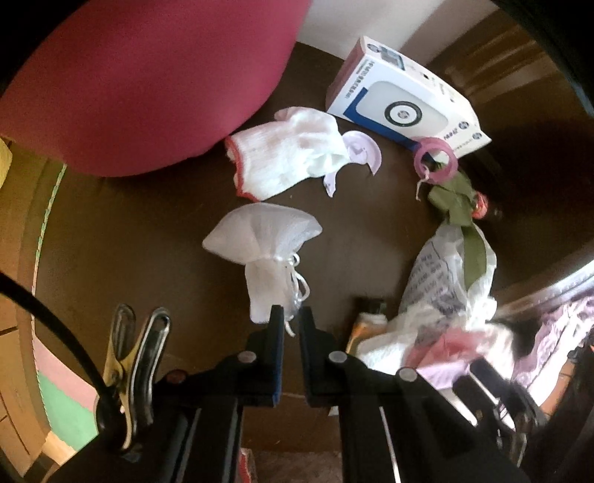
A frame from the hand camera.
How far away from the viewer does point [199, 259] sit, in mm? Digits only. 179
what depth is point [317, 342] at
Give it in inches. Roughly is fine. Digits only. 4
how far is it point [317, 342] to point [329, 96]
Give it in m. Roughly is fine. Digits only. 0.24
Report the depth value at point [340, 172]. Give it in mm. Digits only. 212
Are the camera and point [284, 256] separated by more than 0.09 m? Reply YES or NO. YES
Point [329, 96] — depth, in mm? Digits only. 209
